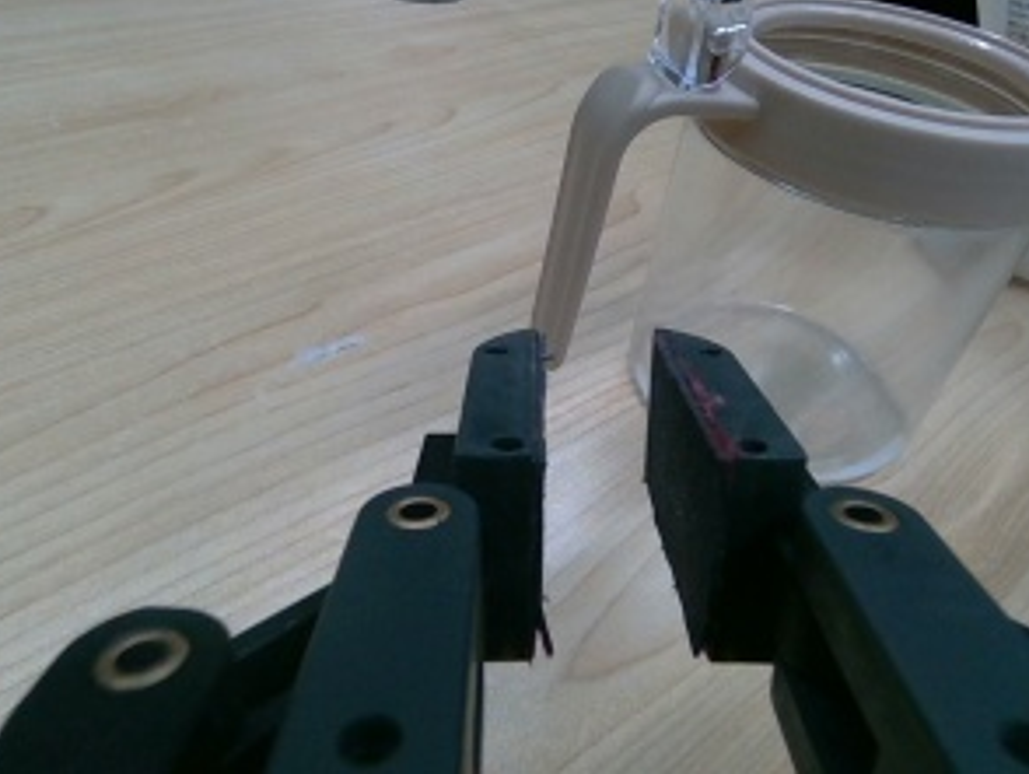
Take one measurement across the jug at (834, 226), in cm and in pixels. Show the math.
True size ≈ 9.5 cm
Opposite edges: (579, 116), (996, 297)
Size in the image = √((996 − 579)² + (297 − 116)²) = 455 px
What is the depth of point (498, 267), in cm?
24.7
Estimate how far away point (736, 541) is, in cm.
7.5
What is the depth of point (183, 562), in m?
0.155
